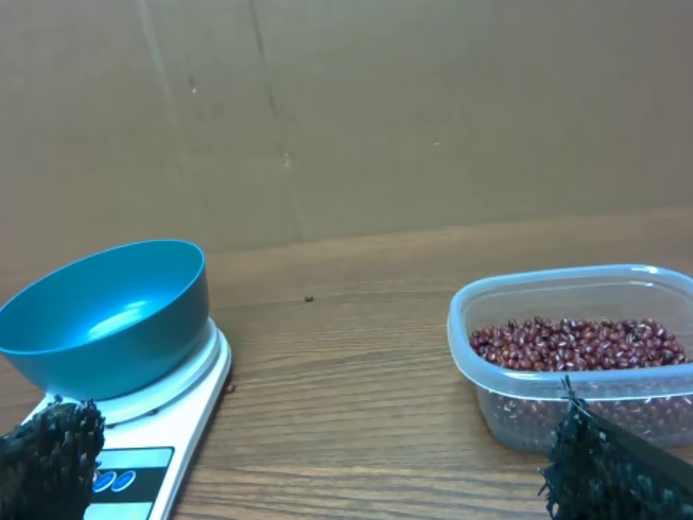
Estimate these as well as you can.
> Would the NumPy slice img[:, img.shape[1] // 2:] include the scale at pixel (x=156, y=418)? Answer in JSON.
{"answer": "no"}
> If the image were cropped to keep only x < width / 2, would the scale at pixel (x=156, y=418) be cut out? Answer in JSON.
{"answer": "no"}
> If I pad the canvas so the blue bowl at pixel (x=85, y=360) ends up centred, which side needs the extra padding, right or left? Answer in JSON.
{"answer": "left"}
